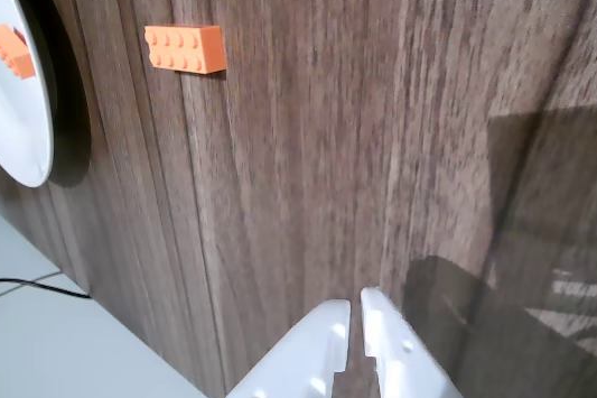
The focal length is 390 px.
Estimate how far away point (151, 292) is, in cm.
28.5
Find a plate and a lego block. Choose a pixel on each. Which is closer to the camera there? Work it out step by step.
Plate: pixel (16, 108), depth ≈ 31.5 cm
Lego block: pixel (186, 47), depth ≈ 15.2 cm
Depths: 15.2 < 31.5
Answer: lego block
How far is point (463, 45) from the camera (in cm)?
10.2
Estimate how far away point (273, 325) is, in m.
0.202
